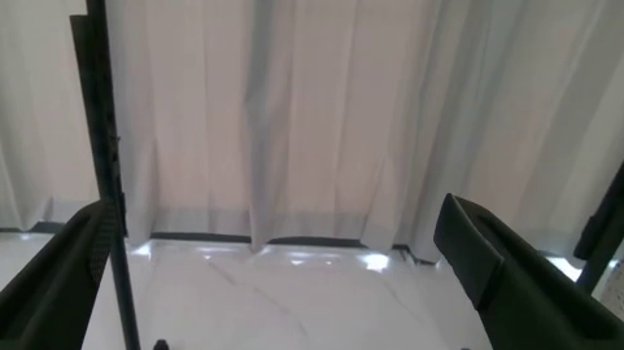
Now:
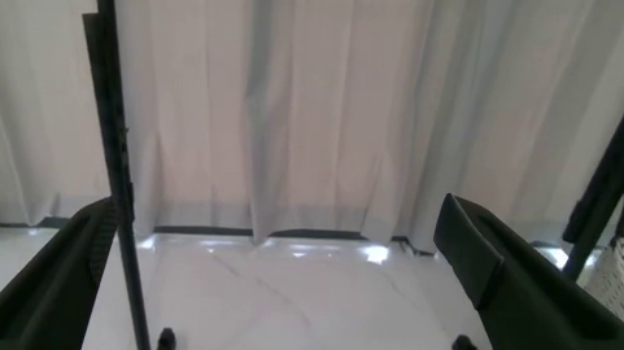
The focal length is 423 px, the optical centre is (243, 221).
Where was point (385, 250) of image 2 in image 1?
[386, 258]
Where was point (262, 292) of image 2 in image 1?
[260, 301]
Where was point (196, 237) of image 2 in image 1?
[193, 244]
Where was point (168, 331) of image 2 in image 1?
[161, 343]
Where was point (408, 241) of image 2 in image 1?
[408, 250]
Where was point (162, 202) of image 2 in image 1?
[159, 208]
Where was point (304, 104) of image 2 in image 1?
[304, 108]
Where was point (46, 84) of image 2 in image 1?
[39, 86]
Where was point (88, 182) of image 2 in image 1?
[82, 186]
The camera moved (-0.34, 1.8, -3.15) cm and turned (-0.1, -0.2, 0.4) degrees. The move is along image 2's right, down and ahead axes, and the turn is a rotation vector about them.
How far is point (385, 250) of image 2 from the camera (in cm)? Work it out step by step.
Match in image 1: (386, 258)
Lens distortion: small
With the camera's turn undone = (386, 258) rotated by (0.1, 0.2, -0.4) degrees = (388, 256)
Parallax in y = 256 - 250 = 6 px, too small to triangulate
Depth by eye ≈ 140.3 cm
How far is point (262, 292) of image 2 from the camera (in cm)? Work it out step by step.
Match in image 1: (260, 301)
Lens distortion: small
With the camera's turn undone = (260, 301) rotated by (0.1, 0.2, -0.4) degrees = (262, 300)
Parallax in y = 300 - 292 = 8 px, too small to triangulate
Depth by eye ≈ 121.9 cm
